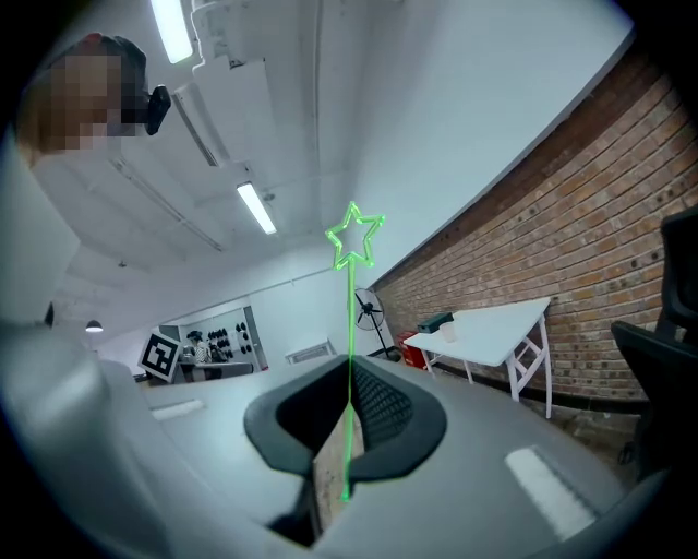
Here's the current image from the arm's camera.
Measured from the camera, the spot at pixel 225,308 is 455.5 centimeters away.
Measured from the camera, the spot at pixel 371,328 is 296.5 centimeters away.
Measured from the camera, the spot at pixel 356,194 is 233.7 centimeters away.
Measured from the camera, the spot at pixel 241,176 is 195.8 centimeters away.
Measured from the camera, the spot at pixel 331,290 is 349.0 centimeters away.
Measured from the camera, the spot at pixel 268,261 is 346.0 centimeters away.
